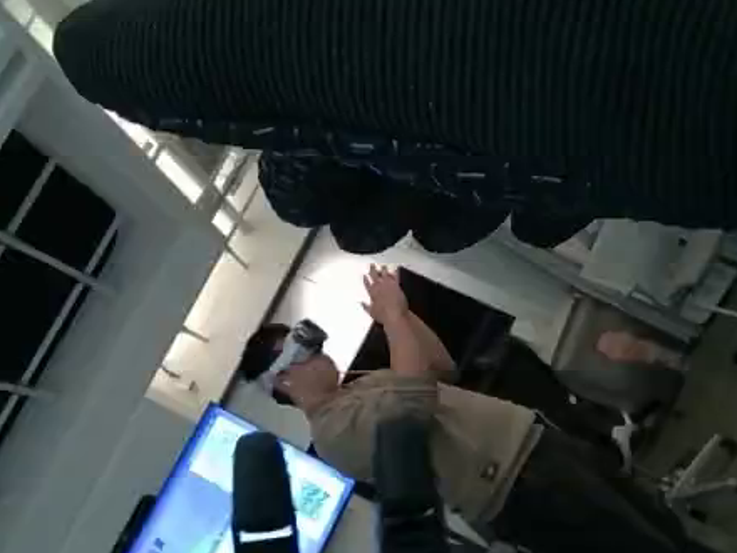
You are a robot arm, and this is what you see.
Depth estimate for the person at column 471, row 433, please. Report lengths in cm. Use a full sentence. The z-distance from the camera to the person at column 471, row 433 is 136.5 centimeters.
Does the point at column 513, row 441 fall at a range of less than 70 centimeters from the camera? nope
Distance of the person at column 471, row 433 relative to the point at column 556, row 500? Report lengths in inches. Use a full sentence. The point at column 556, row 500 and the person at column 471, row 433 sit about 8.3 inches from each other.
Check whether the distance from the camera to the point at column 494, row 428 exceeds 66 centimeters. yep
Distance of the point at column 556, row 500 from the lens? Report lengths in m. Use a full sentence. The point at column 556, row 500 has a depth from the camera of 1.317 meters.
